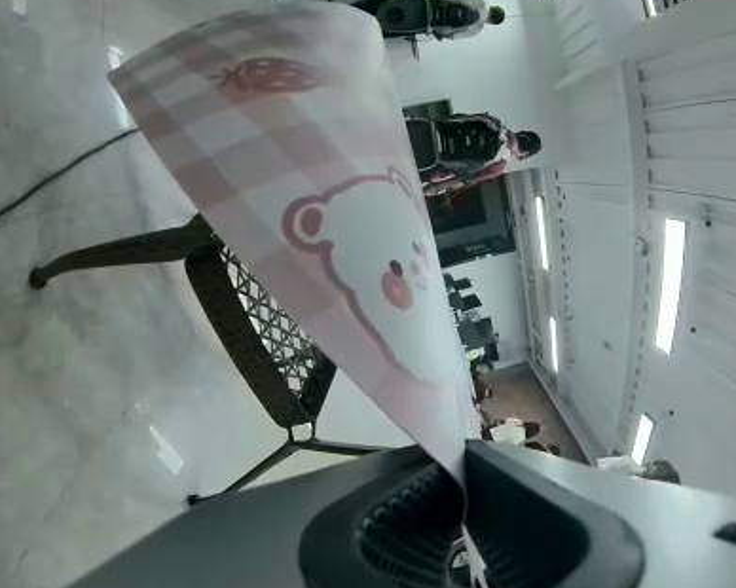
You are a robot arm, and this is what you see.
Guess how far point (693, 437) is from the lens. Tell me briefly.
Measured from the camera, point (693, 437) is 58.3 in away.
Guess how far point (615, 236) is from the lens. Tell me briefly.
Measured from the camera, point (615, 236) is 89.4 in away.
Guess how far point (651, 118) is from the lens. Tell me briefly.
Measured from the camera, point (651, 118) is 54.9 in away.
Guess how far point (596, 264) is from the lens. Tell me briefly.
Measured from the camera, point (596, 264) is 108.2 in away.
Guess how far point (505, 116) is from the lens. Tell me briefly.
Measured from the camera, point (505, 116) is 107.1 in away.
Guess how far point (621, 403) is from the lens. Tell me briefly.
Measured from the camera, point (621, 403) is 101.8 in away.
